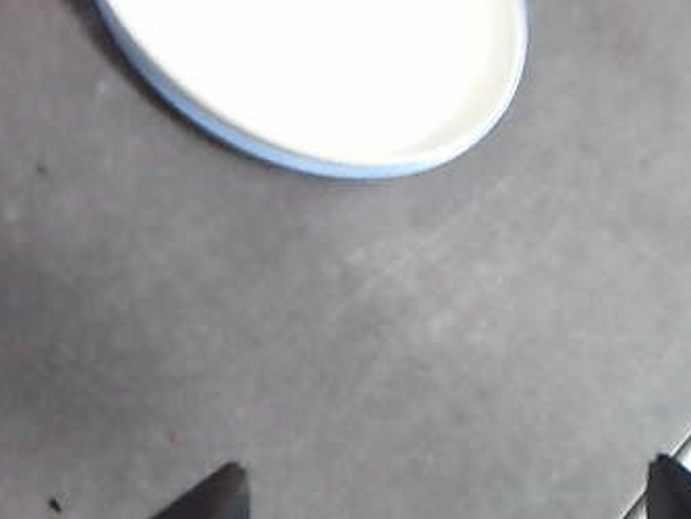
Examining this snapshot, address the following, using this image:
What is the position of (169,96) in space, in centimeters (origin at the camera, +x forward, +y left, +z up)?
(38.4, 6.9, 6.5)

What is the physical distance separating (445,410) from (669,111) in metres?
0.225

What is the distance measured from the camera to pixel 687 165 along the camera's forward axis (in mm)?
485

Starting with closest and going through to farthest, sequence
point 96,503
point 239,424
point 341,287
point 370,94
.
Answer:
point 96,503, point 239,424, point 341,287, point 370,94

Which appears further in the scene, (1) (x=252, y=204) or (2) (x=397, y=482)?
(1) (x=252, y=204)

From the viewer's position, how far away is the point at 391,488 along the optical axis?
0.367 meters

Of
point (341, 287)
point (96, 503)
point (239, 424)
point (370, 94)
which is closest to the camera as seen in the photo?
point (96, 503)

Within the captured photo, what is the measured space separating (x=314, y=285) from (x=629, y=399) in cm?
15.4

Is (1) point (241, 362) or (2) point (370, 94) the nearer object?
(1) point (241, 362)

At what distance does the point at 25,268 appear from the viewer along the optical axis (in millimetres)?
353

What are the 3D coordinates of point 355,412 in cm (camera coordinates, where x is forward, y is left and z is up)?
(37.4, -0.4, -6.0)

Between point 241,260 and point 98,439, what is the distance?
0.087 metres

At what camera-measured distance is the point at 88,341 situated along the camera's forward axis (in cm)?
35.1

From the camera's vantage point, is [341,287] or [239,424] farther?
[341,287]

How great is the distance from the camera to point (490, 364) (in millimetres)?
402

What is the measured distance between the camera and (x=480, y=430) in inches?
15.30

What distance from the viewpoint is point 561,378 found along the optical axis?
41.1 centimetres

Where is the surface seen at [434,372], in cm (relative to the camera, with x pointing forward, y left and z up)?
(39.2, -3.7, -4.7)

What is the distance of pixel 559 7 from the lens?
0.498 meters

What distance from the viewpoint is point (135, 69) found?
0.398 meters

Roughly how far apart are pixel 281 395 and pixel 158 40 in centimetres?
15.3

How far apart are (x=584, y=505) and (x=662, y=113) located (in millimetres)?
222

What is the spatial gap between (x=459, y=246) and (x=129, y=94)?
0.500 feet
